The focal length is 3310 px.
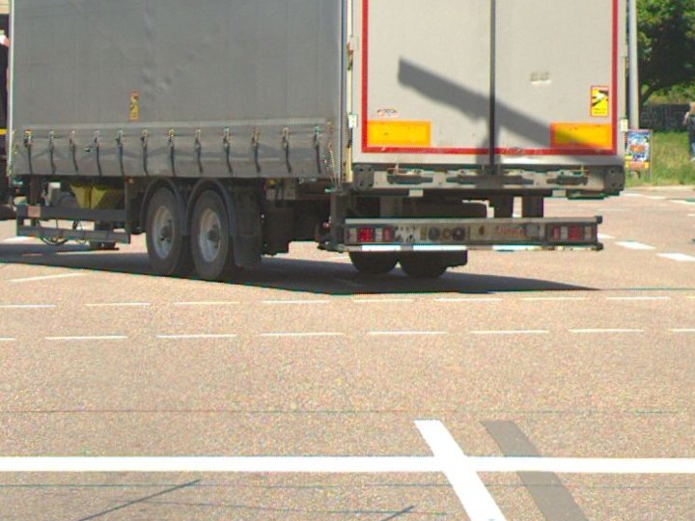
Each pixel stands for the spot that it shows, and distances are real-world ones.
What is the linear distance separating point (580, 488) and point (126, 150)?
57.4 feet

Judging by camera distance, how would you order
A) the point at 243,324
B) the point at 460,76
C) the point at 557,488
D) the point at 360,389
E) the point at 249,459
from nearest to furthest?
the point at 557,488 → the point at 249,459 → the point at 360,389 → the point at 243,324 → the point at 460,76

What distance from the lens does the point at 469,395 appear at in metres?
16.9

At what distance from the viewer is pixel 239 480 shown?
13205mm

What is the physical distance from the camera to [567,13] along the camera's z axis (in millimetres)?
26141

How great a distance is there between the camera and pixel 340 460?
14.0 metres

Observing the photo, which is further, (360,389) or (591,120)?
(591,120)

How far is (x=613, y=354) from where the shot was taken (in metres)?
19.8

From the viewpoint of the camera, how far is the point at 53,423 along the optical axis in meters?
15.4

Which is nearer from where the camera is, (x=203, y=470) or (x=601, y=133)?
(x=203, y=470)

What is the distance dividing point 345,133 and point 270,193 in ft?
6.15

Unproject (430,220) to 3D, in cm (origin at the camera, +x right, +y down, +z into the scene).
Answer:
(65, -31, 2599)

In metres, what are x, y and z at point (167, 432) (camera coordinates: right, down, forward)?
(-0.82, 0.77, 15.01)

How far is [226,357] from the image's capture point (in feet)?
63.1

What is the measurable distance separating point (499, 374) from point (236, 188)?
413 inches

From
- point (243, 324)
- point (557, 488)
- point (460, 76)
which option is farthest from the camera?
point (460, 76)

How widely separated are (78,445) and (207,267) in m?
14.5

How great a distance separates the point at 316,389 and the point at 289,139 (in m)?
9.73

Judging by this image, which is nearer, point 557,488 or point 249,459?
point 557,488

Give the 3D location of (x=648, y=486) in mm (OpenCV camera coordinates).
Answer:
(1193, 890, 13158)

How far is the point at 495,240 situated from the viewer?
26.4 m

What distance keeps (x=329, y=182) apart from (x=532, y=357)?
7.59m

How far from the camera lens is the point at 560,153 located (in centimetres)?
2616
